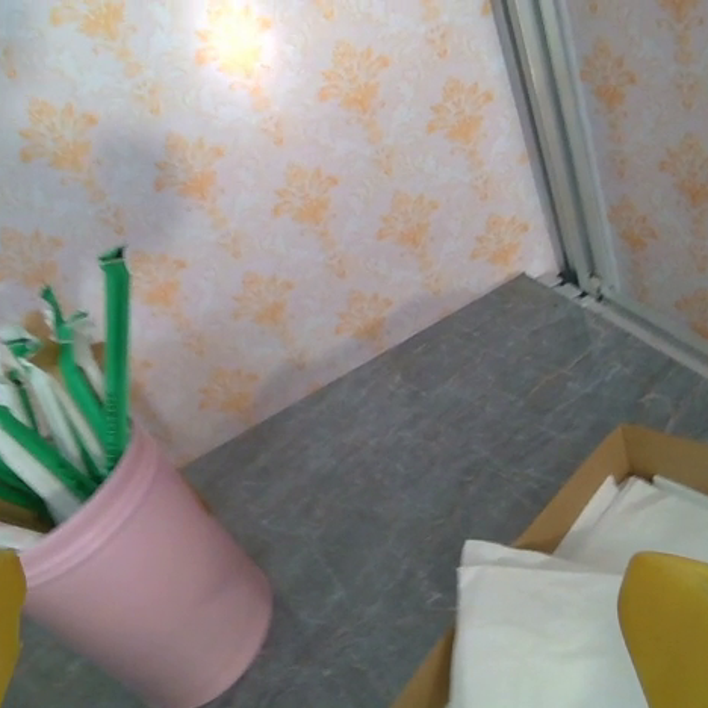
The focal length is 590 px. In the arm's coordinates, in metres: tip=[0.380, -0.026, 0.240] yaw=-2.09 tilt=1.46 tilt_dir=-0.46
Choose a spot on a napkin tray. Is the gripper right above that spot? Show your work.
Napkin tray: pixel (702, 459)
Spot straight below the gripper: below the picture
Gap right in the picture ≈ 0.119 m
Gap up in the picture ≈ 0.151 m
Picture right, in the arm's axes = (cos(yaw), sin(yaw)) = (cos(-2.09), sin(-2.09)) = (-0.496, -0.868)
Picture up, in the arm's axes = (-sin(yaw), cos(yaw)) = (0.868, -0.496)
Move = gap right * picture right + gap up * picture up = 0.119 * (-0.496, -0.868) + 0.151 * (0.868, -0.496) = (0.072, -0.178) m
Goal = tip + move = (0.380, -0.026) + (0.072, -0.178) = (0.452, -0.204) m
Distance to move = sqrt(0.072^2 + (-0.178)^2) = 0.192 m
Lined up (within 0.02 m)? 0.192 >= 0.02, so no
